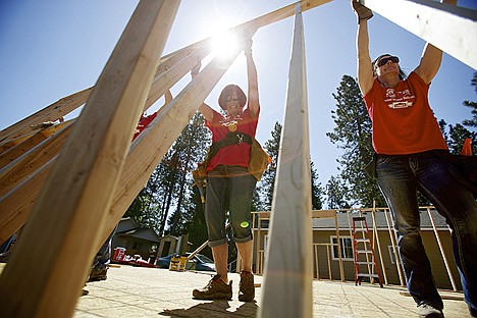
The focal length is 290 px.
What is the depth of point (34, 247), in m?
0.72
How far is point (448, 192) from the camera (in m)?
1.56
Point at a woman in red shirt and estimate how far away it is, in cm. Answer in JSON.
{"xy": [231, 187], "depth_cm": 219.3}
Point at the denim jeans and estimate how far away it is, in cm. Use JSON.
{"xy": [229, 200], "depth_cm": 218.2}
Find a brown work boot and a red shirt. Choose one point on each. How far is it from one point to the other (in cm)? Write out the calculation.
Brown work boot: pixel (214, 289), depth ≈ 200.8 cm
Red shirt: pixel (403, 118), depth ≈ 184.2 cm
Difference in the image plane ≈ 168.8 cm
Depth difference = 200.8 − 184.2 = 16.6 cm
Distance = √(difference in the image plane² + depth difference²) = √(168.8² + 16.6²) = 169.6 cm
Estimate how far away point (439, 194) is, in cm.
158.4
